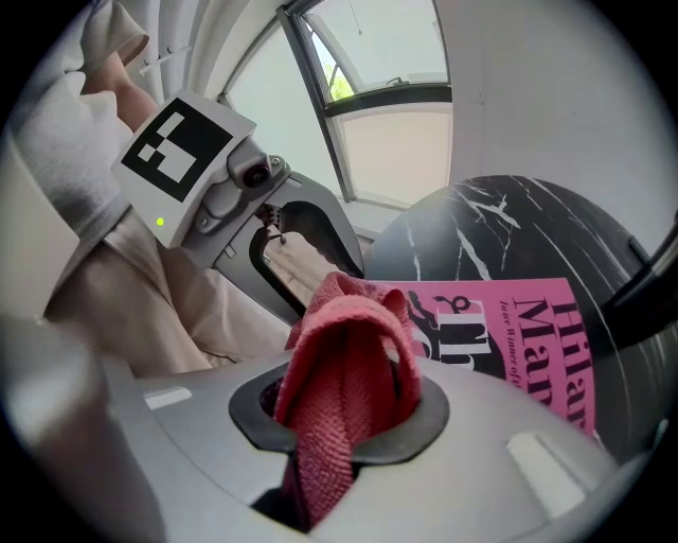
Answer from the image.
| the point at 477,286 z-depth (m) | 0.11 |
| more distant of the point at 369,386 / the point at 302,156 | point at 302,156 |
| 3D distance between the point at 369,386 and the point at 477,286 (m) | 0.11 |
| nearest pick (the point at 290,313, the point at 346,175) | point at 290,313 |
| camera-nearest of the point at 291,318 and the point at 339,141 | point at 291,318 |
